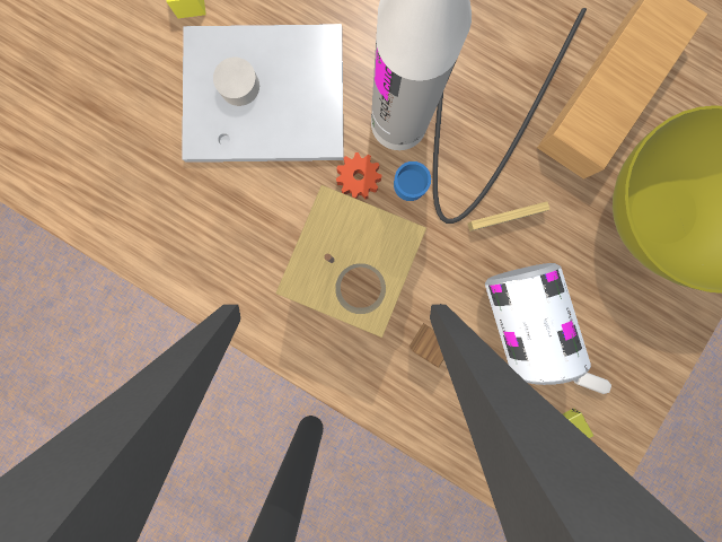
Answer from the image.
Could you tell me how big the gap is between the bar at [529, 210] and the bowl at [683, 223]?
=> 5.9 centimetres
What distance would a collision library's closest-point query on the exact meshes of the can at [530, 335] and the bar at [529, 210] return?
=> 5.7 centimetres
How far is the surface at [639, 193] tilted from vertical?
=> 86°
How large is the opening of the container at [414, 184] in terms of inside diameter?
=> 3.5 centimetres
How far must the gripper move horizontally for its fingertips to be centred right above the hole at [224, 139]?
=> 23.7 centimetres
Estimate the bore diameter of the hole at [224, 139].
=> 1.4 centimetres
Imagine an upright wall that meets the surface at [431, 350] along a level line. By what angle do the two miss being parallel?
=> 90°
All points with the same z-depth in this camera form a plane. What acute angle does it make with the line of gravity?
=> 88°
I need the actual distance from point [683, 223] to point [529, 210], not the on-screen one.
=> 18.8 centimetres
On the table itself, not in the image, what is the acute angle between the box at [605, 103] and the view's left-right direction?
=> 55°
